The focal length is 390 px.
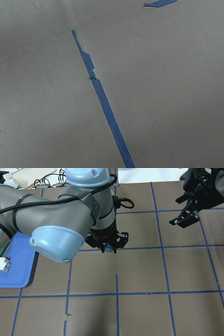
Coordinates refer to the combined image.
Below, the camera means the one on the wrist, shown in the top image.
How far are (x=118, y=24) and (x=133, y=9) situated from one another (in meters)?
0.030

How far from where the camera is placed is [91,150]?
18.84 inches

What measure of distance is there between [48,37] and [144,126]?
0.555ft

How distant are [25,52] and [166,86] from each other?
18.6 centimetres

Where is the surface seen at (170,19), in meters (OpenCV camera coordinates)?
(0.079, -0.087, 0.526)

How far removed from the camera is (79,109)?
1.610 feet

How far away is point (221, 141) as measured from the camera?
0.484 m

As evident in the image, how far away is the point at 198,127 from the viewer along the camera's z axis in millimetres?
488

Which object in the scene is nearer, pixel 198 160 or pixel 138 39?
pixel 198 160

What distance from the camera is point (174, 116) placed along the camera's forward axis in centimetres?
49.1

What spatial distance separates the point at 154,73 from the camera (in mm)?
505

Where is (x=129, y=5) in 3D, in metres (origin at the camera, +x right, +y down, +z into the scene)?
(0.023, -0.107, 0.530)

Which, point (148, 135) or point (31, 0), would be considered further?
point (31, 0)

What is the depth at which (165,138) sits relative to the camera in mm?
484

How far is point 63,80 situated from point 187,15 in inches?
7.47

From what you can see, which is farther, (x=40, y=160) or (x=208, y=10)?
(x=208, y=10)

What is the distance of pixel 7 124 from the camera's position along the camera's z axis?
1.590 ft

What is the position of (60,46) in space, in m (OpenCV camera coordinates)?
(-0.067, -0.048, 0.512)

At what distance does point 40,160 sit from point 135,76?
0.502 ft

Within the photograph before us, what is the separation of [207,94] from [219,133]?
0.161 ft

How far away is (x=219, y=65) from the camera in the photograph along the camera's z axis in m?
0.510
